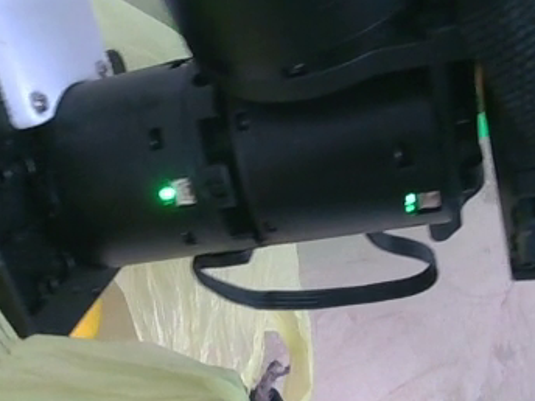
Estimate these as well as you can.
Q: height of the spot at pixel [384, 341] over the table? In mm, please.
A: 0
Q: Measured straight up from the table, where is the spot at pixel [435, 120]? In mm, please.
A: 252
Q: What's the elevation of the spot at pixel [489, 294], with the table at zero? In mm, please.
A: 0
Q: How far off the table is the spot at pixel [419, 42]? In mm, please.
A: 267
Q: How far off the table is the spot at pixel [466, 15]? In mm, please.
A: 276
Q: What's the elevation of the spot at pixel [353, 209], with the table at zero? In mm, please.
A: 225
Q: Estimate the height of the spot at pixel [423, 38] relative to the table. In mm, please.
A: 268
